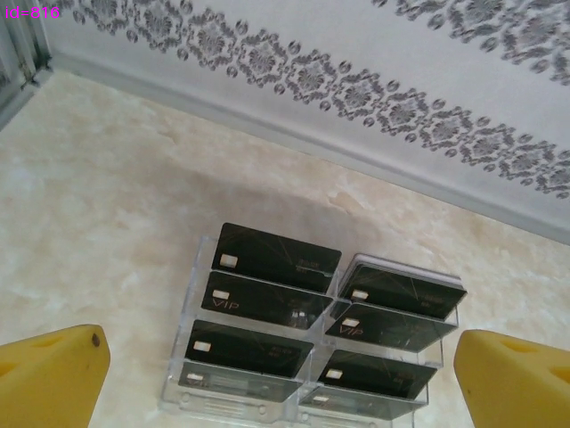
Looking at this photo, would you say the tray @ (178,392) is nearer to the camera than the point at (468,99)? yes
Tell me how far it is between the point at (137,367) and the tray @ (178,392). around 0.038 meters
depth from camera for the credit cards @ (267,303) around 0.250 meters
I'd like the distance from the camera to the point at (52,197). around 0.321 meters
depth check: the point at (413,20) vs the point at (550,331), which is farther the point at (550,331)
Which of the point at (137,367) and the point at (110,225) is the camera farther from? the point at (110,225)
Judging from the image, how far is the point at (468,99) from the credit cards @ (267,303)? around 0.326 meters
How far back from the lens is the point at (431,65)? around 0.366 meters
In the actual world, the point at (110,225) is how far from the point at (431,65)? around 0.360 meters
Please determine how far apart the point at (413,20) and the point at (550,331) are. around 0.381 meters
